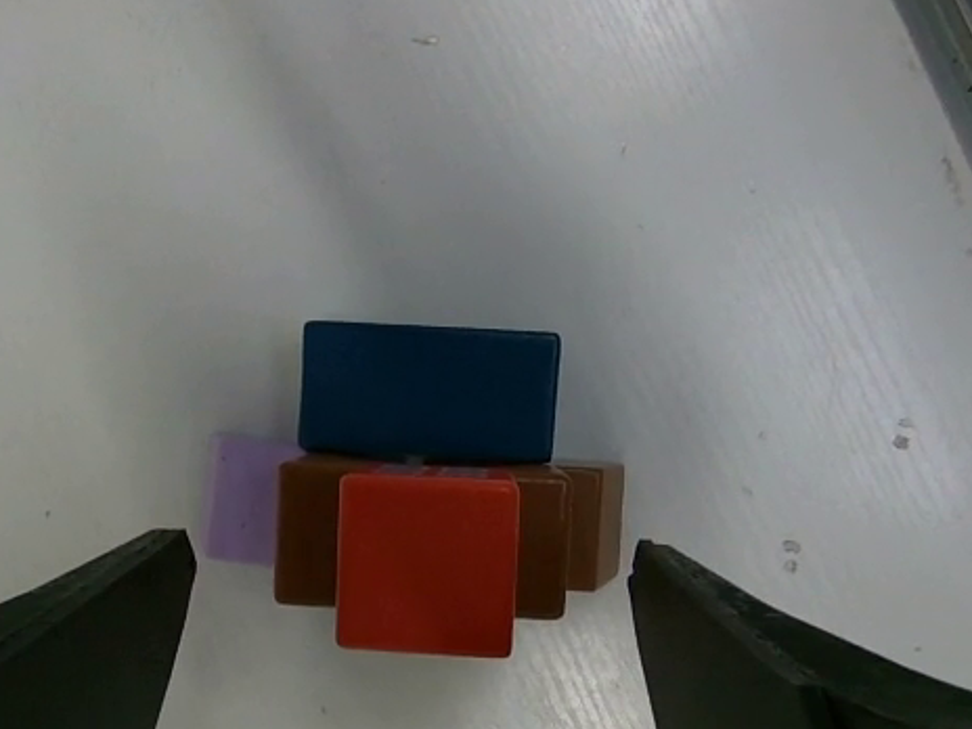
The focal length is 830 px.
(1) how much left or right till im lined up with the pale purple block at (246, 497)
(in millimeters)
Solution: 41 left
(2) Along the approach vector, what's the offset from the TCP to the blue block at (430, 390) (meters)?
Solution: 0.052
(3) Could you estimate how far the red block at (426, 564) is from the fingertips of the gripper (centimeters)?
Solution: 1.3
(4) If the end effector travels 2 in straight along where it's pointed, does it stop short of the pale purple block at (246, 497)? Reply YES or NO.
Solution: NO.
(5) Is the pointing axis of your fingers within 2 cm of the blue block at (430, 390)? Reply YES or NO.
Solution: YES.
